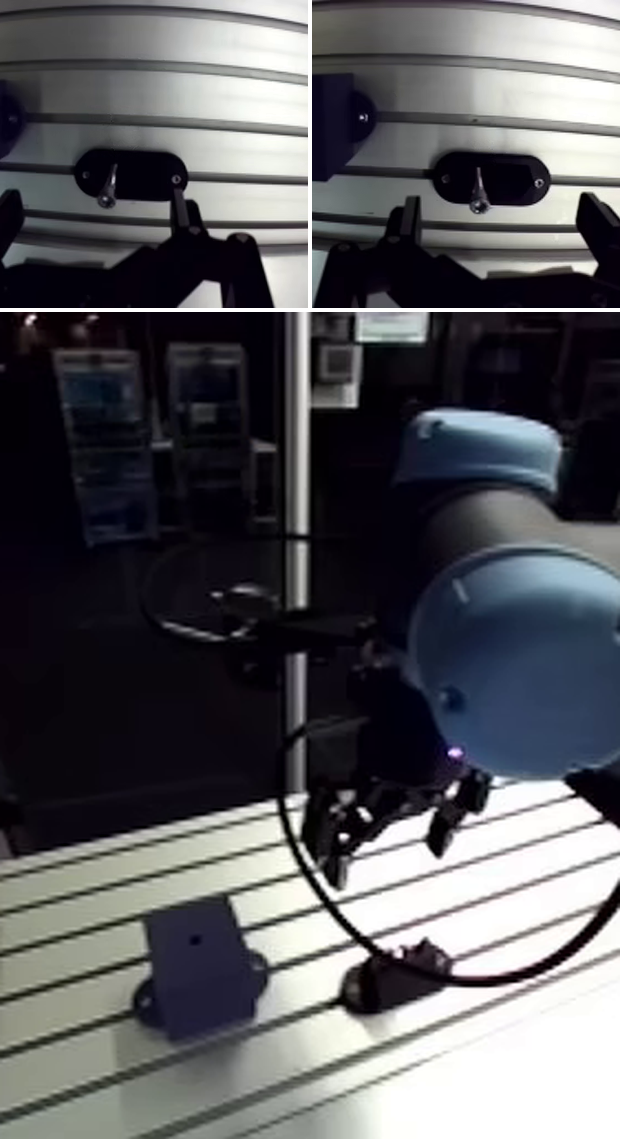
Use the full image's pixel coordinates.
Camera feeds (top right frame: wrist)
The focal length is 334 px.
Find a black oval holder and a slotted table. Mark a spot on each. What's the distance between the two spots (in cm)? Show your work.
Black oval holder: at (490, 177), depth ≈ 28.2 cm
Slotted table: at (613, 94), depth ≈ 26.9 cm
Offset in the image plane ≈ 13.7 cm
Depth offset = 28.2 - 26.9 = 1.3 cm
Total distance = sqrt(offset in the image plane^2 + depth offset^2) = sqrt(13.7^2 + 1.3^2) = 13.8 cm
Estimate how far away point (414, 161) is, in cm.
29.2
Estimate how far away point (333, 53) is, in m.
0.265
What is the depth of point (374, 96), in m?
0.276
